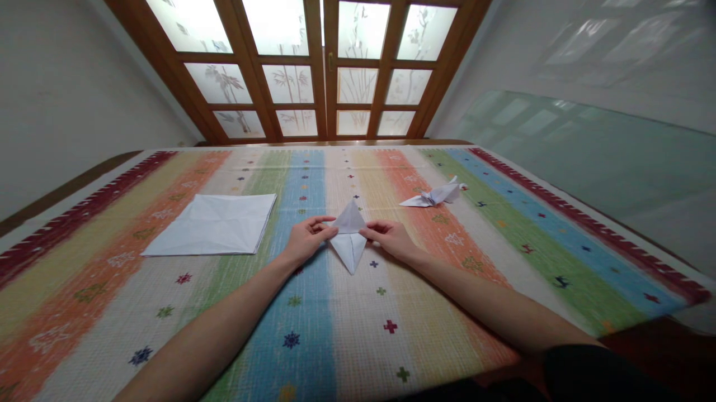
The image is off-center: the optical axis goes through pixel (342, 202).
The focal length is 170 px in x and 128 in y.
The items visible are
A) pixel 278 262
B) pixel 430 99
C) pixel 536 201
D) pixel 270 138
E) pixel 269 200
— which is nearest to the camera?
pixel 278 262

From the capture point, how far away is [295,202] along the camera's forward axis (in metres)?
0.464

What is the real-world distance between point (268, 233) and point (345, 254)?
0.186 m

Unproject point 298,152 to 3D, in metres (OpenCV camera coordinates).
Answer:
(-0.174, -0.258, 0.683)

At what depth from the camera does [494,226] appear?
17.00 inches

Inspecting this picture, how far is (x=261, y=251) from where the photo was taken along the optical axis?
353 mm

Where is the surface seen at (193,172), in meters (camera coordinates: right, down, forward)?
(-0.481, -0.129, 0.561)

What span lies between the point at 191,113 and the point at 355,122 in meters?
1.654

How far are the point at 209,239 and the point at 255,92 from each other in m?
1.952

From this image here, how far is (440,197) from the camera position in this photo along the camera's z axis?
0.450 m

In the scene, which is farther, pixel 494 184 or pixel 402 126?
pixel 402 126

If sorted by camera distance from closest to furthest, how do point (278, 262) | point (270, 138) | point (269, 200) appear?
point (278, 262) < point (269, 200) < point (270, 138)

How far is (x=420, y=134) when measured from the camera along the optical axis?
2184 mm

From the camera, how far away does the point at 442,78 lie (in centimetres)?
162.8

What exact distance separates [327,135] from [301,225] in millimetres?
2167

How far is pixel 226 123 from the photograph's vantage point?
1816 millimetres

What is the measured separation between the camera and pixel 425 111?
190.8cm

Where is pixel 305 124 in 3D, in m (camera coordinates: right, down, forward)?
(-0.430, -1.185, 1.994)

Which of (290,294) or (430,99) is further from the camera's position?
(430,99)

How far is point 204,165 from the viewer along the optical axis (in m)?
0.592

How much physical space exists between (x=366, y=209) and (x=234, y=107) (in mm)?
2071

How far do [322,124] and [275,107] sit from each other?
0.516 metres

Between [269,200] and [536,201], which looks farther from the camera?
[536,201]
